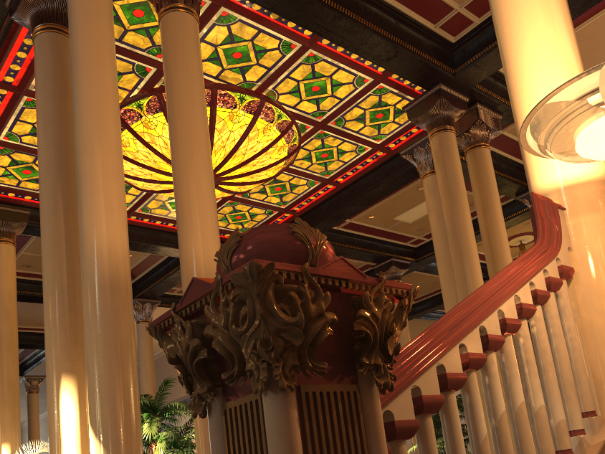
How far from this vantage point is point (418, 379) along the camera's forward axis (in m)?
1.70

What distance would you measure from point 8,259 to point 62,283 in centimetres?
531

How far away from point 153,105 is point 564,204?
22.0 feet

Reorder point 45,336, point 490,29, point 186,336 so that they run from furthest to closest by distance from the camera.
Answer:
point 490,29
point 45,336
point 186,336

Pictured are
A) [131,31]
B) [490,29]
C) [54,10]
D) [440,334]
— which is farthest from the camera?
[490,29]

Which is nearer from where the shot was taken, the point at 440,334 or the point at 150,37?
the point at 440,334

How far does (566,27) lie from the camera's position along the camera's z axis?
3.07m

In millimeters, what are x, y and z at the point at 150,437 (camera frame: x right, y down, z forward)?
(-1237, 1714, 4975)

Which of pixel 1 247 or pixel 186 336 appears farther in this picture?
pixel 1 247

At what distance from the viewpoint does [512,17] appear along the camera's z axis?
3151 mm

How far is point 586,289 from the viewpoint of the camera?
2.57 meters

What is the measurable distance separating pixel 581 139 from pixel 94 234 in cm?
368

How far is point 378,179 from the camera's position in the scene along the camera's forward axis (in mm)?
11122

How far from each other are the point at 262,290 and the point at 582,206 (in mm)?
1956

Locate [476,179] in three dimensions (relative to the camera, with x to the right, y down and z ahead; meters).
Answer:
(2.46, -0.66, 9.01)

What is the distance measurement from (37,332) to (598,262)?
672 inches

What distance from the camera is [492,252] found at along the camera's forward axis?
8548mm

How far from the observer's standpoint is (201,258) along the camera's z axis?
17.2ft

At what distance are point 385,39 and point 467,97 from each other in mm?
1813

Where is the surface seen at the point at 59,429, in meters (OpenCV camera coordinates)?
(-1.89, 1.58, 4.80)

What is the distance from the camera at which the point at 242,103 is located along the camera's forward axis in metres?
8.73

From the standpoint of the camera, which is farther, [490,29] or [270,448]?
[490,29]

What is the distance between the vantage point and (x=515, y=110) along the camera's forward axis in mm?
3072
